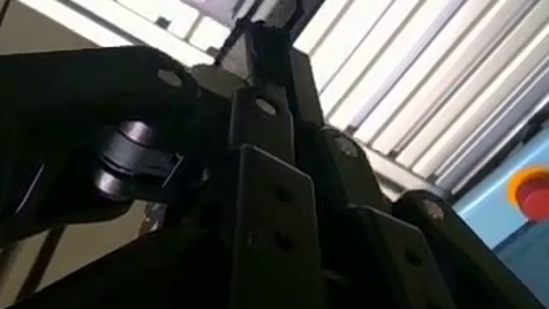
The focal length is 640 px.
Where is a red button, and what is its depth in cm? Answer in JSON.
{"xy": [538, 196], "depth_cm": 42.6}
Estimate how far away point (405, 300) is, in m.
0.08
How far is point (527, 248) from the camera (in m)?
0.48
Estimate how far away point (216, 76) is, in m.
0.13
